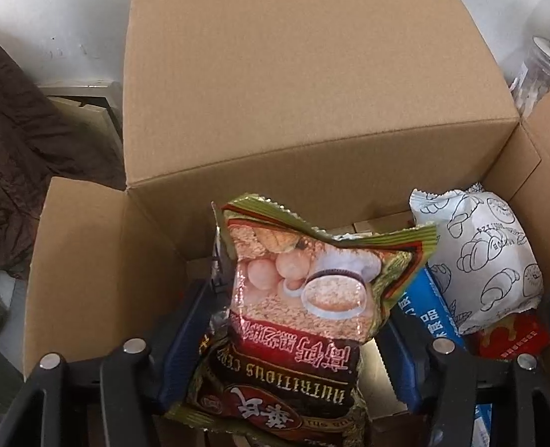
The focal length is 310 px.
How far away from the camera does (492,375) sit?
60 millimetres

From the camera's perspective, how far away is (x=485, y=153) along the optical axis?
16.1cm

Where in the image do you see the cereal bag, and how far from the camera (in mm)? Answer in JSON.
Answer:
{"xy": [307, 266], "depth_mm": 86}

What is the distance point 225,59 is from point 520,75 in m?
0.304

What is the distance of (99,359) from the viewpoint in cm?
7.1

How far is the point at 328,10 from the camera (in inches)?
5.49

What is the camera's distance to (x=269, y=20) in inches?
5.46

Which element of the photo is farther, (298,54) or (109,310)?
(298,54)

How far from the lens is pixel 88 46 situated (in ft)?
1.496

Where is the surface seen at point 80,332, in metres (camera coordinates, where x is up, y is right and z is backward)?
(-0.039, -0.068, -0.087)

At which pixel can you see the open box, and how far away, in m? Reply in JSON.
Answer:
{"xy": [77, 297], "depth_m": 0.092}

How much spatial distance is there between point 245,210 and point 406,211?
148mm

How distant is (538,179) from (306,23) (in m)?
0.169

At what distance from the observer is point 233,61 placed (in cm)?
13.6

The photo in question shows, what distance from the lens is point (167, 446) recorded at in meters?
0.102

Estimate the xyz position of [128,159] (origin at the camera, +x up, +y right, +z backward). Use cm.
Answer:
(2.9, -7.0, -13.2)

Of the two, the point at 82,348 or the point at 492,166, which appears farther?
the point at 492,166

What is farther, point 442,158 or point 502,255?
point 442,158

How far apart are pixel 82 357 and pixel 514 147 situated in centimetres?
25.1
